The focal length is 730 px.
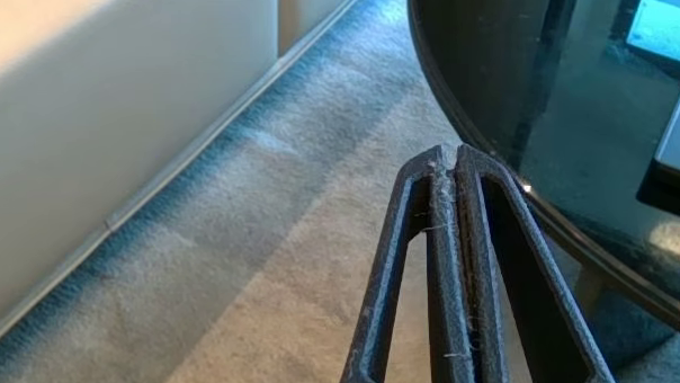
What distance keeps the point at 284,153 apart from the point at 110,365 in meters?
0.437

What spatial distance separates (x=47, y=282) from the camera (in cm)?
83.5

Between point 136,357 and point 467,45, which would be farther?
point 136,357

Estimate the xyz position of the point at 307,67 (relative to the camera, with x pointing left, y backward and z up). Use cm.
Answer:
(5.6, -136.2, 22.4)

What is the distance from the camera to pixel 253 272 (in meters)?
1.031

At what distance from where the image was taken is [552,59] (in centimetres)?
62.9

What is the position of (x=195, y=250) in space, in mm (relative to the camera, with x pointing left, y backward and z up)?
(202, -1058, -86)

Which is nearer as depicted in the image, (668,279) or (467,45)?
(668,279)

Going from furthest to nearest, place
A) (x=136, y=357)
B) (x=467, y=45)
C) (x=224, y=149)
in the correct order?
(x=224, y=149) → (x=136, y=357) → (x=467, y=45)

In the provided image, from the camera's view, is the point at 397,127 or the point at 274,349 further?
the point at 397,127

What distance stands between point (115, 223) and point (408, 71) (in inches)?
25.29

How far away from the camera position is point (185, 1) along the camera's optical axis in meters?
0.852

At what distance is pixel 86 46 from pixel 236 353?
417mm

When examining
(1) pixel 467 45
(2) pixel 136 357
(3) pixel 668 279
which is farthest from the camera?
(2) pixel 136 357

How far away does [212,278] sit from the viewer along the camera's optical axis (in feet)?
3.349

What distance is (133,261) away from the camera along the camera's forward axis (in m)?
1.043

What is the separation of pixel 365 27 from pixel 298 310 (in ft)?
2.205

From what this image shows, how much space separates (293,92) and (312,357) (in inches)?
21.26

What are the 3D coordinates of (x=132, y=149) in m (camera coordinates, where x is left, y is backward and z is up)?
(0.239, -0.876, 0.047)

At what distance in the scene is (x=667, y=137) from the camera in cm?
53.1

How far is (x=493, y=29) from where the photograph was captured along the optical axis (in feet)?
2.164

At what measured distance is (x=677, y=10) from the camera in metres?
0.686

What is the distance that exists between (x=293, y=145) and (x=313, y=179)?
0.086 m
